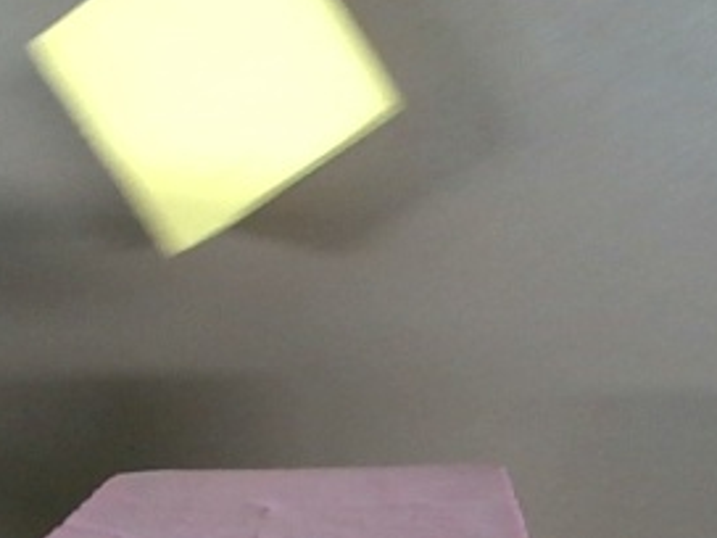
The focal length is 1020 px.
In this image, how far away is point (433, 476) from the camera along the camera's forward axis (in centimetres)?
15.0

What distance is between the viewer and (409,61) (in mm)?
292

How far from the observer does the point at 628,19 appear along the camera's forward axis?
28.5cm

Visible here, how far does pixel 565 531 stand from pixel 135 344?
143 millimetres

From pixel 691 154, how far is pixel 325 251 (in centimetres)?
10.7

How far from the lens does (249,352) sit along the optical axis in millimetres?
306

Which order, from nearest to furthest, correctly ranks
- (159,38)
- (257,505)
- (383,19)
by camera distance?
(257,505) < (159,38) < (383,19)

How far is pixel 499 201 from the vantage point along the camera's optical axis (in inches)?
11.60

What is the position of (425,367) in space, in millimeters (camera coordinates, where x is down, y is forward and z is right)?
(30, 303, 20)

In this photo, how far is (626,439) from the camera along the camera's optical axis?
301 mm

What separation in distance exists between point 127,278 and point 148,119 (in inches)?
3.07

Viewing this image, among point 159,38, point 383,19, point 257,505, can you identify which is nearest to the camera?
point 257,505

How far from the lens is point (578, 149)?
0.291 meters

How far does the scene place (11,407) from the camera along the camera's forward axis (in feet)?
1.031

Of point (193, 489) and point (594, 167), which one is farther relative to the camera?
point (594, 167)

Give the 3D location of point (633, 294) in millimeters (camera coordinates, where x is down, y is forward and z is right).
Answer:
(8, 295, 80)

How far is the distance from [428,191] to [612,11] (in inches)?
2.75

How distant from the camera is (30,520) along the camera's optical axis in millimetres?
319

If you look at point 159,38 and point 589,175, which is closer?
point 159,38

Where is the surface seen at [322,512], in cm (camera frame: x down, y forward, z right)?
(3.2, 13.3, -0.5)

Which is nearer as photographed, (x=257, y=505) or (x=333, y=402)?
(x=257, y=505)

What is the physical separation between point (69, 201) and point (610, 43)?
0.527 ft

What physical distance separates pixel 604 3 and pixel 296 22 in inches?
3.81
